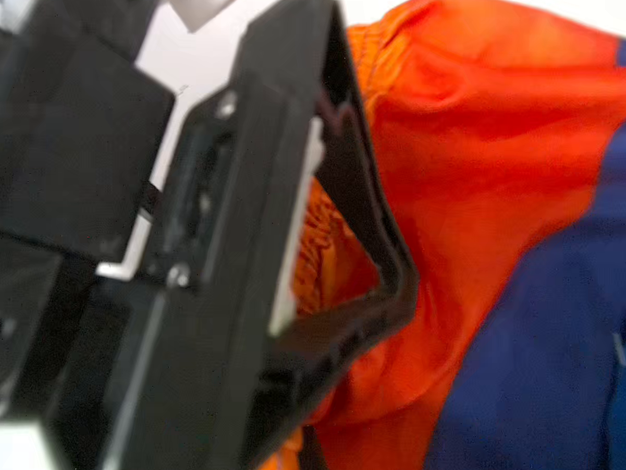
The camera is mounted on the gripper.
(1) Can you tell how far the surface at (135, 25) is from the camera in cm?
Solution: 4.8
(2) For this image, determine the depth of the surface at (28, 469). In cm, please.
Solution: 14.2
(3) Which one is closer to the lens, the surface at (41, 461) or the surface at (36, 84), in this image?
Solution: surface at (36, 84)
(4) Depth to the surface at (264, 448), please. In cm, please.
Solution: 4.8
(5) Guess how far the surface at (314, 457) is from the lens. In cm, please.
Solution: 7.5
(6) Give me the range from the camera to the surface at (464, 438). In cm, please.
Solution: 12.9
